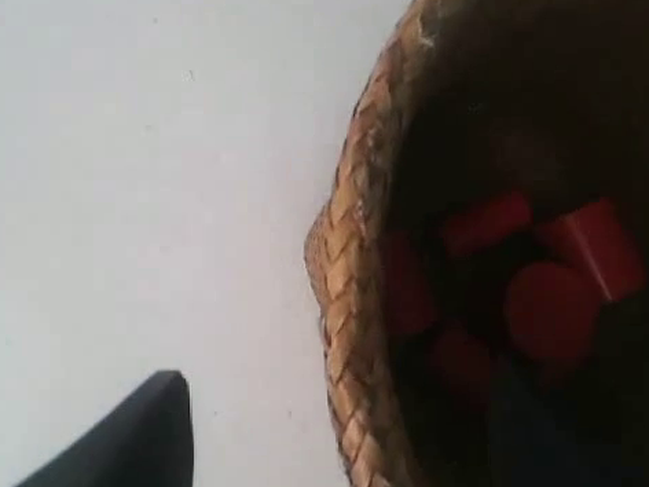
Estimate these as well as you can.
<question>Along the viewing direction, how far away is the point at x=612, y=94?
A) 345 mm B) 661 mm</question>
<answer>A) 345 mm</answer>
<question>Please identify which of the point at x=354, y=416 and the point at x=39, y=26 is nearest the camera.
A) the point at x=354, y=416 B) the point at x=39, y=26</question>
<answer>A) the point at x=354, y=416</answer>
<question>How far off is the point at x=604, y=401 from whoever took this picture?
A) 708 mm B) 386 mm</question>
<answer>B) 386 mm</answer>
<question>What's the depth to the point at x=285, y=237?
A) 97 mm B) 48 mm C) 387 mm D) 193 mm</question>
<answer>C) 387 mm</answer>
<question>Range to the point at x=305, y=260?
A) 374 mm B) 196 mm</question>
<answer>A) 374 mm</answer>
